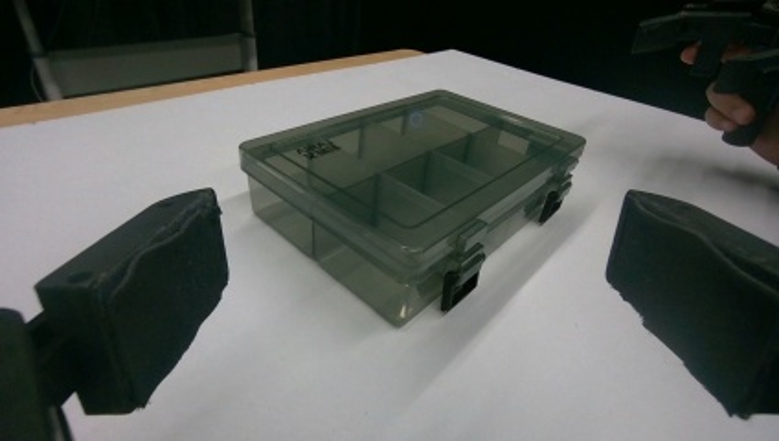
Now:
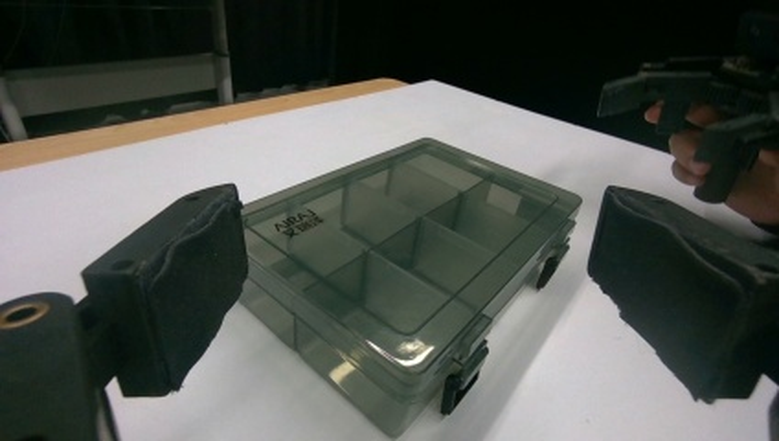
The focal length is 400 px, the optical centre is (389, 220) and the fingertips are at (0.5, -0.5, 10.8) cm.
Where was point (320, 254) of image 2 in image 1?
[338, 173]
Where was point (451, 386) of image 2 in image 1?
[449, 282]
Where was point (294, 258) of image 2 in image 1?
[314, 173]
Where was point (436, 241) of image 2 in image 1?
[444, 171]
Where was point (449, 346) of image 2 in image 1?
[445, 237]
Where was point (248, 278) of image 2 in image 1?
[272, 194]
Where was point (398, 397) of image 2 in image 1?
[400, 278]
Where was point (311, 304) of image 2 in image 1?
[328, 206]
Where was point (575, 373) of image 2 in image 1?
[568, 290]
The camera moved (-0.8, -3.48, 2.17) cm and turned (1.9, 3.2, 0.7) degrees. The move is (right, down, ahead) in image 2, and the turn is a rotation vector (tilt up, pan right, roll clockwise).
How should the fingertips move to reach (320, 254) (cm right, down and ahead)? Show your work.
Same point in image 1: (338, 173)
Lens distortion: small
With the camera's turn undone = (338, 173) rotated by (-1.9, -3.2, -0.7) degrees = (315, 187)
Parallax in y = 187 - 254 = -67 px
Pixels from centre = 187 - 220 = -33 px
Depth = (focal length * move down - pixels from centre * move ahead) / parallax = (400 * (-3.48) - (-33) * 2.17) / (-67) = (-1392 - (-71.61)) / (-67) = -1320.39 / (-67) = 19.7 cm
Right of the camera = (x - centre x) * depth / focal length = (320 - 389) * 19.7 / 400 = -3.4 cm
Down from the camera = (y - centre y) * depth / focal length = (254 - 220) * 19.7 / 400 = 1.7 cm
From the fingertips = (right, down, depth) - fingertips = (-3.4, 1.7, 19.7) - (0.5, -0.5, 10.8) = (-3.9, 2.2, 8.9) cm
Between the fingers? no
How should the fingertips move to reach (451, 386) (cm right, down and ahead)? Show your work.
Same point in image 1: (449, 282)
Lens distortion: small
With the camera's turn undone = (449, 282) rotated by (-1.9, -3.2, -0.7) degrees = (427, 295)
Parallax in y = 295 - 386 = -91 px
Pixels from centre = 295 - 220 = 75 px
Depth = (focal length * move down - pixels from centre * move ahead) / parallax = (400 * (-3.48) - 75 * 2.17) / (-91) = (-1392 - 162.75) / (-91) = -1554.75 / (-91) = 17.1 cm
Right of the camera = (x - centre x) * depth / focal length = (451 - 389) * 17.1 / 400 = 2.7 cm
Down from the camera = (y - centre y) * depth / focal length = (386 - 220) * 17.1 / 400 = 7.1 cm
From the fingertips = (right, down, depth) - fingertips = (2.7, 7.1, 17.1) - (0.5, -0.5, 10.8) = (2.2, 7.6, 6.3) cm
Between the fingers? no
